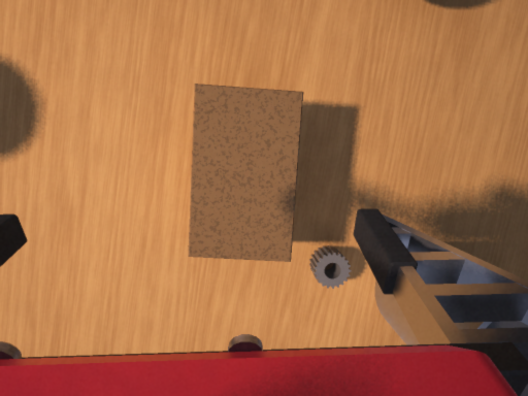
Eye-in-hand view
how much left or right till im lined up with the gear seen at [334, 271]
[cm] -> right by 8.2cm
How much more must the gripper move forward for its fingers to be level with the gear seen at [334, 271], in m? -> 0.108m
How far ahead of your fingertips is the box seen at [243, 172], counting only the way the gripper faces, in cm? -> 9.6cm
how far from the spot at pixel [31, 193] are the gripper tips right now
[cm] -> 21.5cm
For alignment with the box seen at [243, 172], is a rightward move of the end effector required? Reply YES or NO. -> YES
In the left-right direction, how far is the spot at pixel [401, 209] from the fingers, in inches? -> right by 5.5in
